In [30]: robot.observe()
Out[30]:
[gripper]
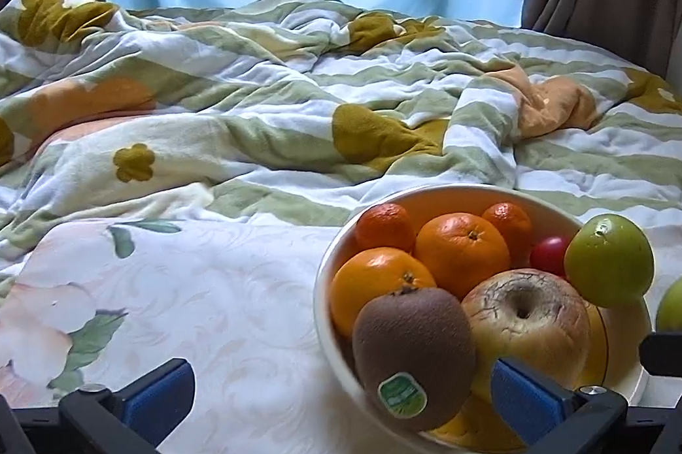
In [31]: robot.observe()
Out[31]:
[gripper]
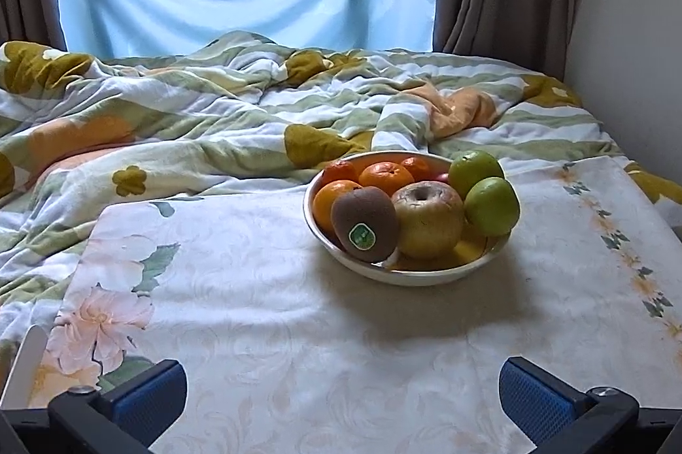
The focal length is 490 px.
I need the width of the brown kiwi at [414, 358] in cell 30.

5.2 centimeters

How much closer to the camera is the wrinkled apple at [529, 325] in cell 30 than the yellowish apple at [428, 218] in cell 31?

18.8 centimeters

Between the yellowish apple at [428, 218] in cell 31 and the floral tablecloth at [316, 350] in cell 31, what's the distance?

13.9 centimeters

